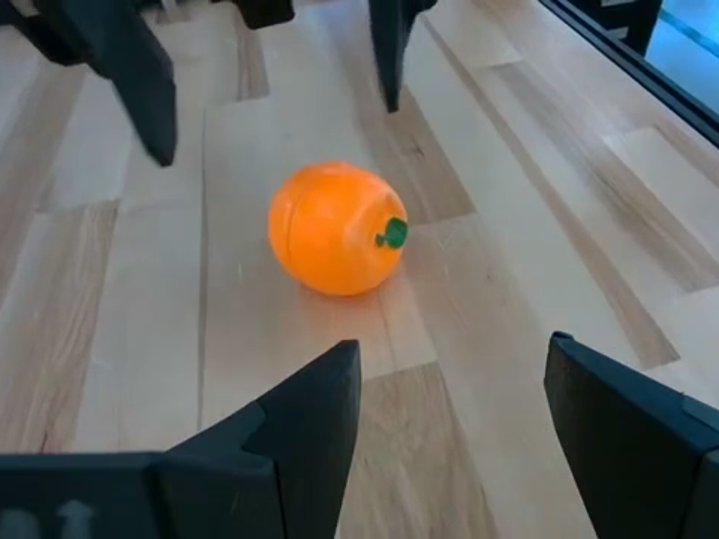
<question>Estimate the camera's range to the point at column 435, row 145.</question>
<answer>Roughly 11.2 inches from the viewpoint.</answer>
<question>What's the distance from my viewpoint to the point at column 718, row 184?</question>
<answer>The camera is 9.3 inches from the point at column 718, row 184.</answer>
<question>Say which is nearer to the lens: the point at column 24, row 187 or the point at column 208, row 418.</question>
<answer>The point at column 208, row 418 is closest.</answer>
<question>Is it the point at column 349, row 214 or the point at column 23, row 322 that's closer to the camera?</question>
<answer>It looks like the point at column 349, row 214 is nearer.</answer>
<question>How far is the point at column 525, row 454 from the point at column 718, row 184?</question>
<answer>About 7.3 inches apart.</answer>
<question>Is the camera more than 9 inches away from the point at column 525, row 454? (yes/no)</question>
<answer>No.</answer>
<question>In three-dimensional space, how far apart are the point at column 23, row 322 and the point at column 349, row 214?</question>
<answer>The distance is about 6.2 inches.</answer>
